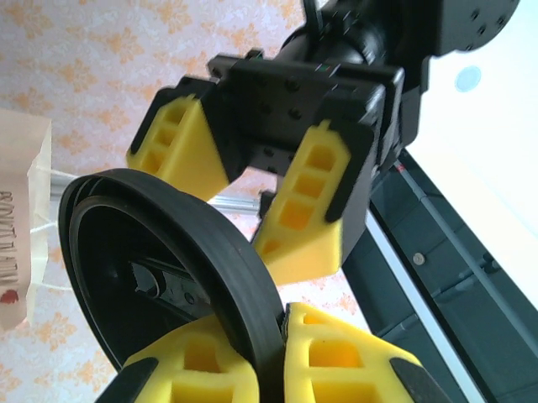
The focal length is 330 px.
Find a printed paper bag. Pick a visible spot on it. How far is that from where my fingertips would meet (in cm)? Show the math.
Where the fingertips would meet: pixel (273, 322), depth ≈ 9.3 cm
Printed paper bag: pixel (25, 133), depth ≈ 30.9 cm
Ahead = object depth - fingertip depth = 30.9 - 9.3 = 21.6 cm
Right of the fingertips ≈ -23.5 cm
Down from the fingertips ≈ -9.7 cm
Total distance = √(ahead² + right² + down²) = √(21.6² + (-23.5)² + (-9.7)²) = 33.4 cm
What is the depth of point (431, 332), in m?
2.379
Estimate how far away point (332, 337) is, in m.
0.071
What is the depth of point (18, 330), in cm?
50.1
